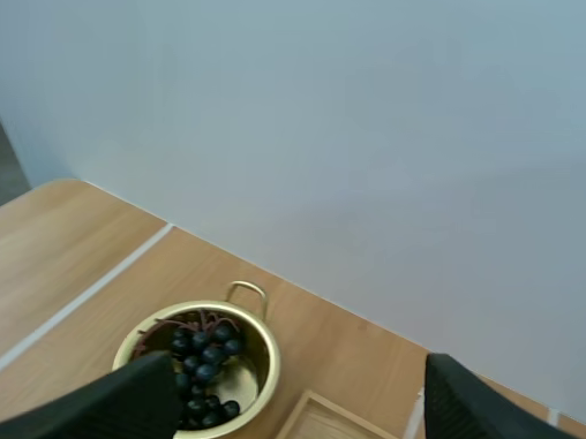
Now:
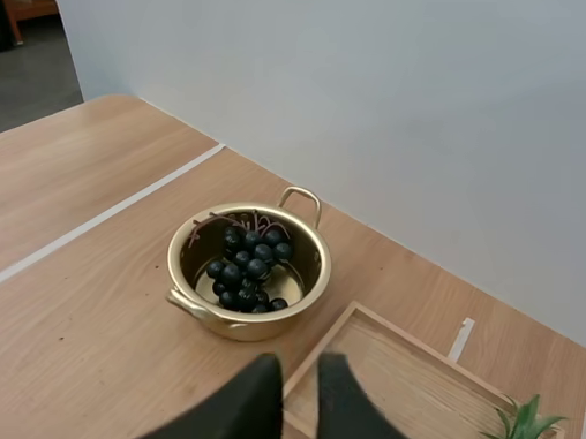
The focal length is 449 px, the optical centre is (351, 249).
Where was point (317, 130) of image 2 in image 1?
[261, 213]
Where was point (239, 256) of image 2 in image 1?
[187, 362]
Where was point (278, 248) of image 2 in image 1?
[228, 345]
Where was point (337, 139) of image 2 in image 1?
[280, 222]
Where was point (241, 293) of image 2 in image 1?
[191, 403]
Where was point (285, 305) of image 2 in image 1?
[237, 411]
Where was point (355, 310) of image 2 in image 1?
[309, 399]
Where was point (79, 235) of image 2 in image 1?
[25, 349]
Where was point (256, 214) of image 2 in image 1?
[203, 313]
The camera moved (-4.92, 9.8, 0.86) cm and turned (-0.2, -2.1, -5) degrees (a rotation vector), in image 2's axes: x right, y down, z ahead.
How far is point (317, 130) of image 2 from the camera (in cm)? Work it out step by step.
Match in image 1: (261, 213)
Lens distortion: small
Without the rotation = (261, 213) rotated by (0.2, 2.1, 5) degrees = (281, 205)
Disparity in y = 205 - 130 = 75 px
Pixels from centre = 205 - 249 = -44 px
Depth = (focal length * move down - pixels from centre * move ahead) / disparity = (449 * 9.8 - (-44) * 0.86) / 75 = (4400.2 - (-37.84)) / 75 = 4438.04 / 75 = 59.2 cm
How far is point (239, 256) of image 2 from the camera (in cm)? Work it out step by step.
Match in image 1: (187, 362)
Lens distortion: small
Without the rotation = (187, 362) rotated by (0.2, 2.1, 5) degrees = (197, 345)
Disparity in y = 345 - 256 = 89 px
Pixels from centre = 345 - 249 = 96 px
Depth = (focal length * move down - pixels from centre * move ahead) / disparity = (449 * 9.8 - 96 * 0.86) / 89 = (4400.2 - 82.56) / 89 = 4317.64 / 89 = 48.5 cm
